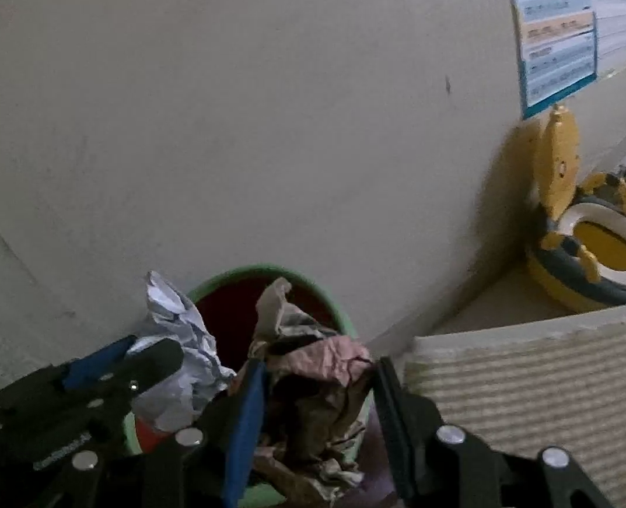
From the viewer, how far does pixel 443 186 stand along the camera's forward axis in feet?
1.858

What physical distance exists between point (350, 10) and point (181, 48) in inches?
7.57

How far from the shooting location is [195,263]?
43.0cm

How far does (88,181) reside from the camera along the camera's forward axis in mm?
313

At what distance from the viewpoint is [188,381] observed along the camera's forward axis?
0.177 m

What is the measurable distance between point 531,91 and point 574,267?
0.352m

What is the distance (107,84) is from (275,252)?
300 millimetres

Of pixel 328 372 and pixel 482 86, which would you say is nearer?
pixel 328 372

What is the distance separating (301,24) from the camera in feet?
1.085

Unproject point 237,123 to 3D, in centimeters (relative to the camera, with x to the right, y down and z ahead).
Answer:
(-8.1, -14.0, 36.3)

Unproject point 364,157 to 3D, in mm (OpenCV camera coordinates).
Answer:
(68, -130, 465)

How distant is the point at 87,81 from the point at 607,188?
97.6 centimetres

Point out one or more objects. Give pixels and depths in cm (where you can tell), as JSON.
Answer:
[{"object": "table", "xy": [586, 378], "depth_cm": 21.4}, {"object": "yellow potty chair", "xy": [586, 244]}]

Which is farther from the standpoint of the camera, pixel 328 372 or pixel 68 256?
pixel 68 256

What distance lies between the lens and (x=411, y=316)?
2.405 ft

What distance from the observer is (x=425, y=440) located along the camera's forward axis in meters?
0.071

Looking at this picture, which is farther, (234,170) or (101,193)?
(234,170)

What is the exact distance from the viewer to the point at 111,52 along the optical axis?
25.9 centimetres
